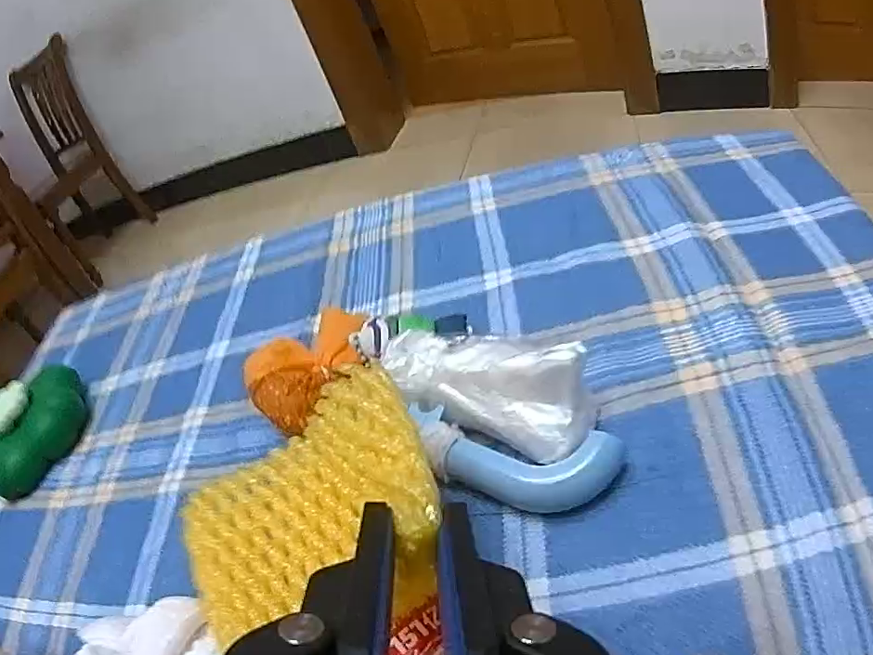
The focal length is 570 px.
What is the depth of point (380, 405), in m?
0.165
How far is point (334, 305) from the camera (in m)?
0.288
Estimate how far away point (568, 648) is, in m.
0.073
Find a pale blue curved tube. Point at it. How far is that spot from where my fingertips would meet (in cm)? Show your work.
Where the fingertips would meet: at (414, 532), depth ≈ 12.9 cm
Pale blue curved tube: at (570, 482), depth ≈ 16.0 cm
Ahead = object depth − fingertip depth = 16.0 − 12.9 = 3.1 cm
Right of the fingertips ≈ 4.6 cm
Down from the fingertips ≈ -0.5 cm
Distance = √(ahead² + right² + down²) = √(3.1² + 4.6² + (-0.5)²) = 5.6 cm
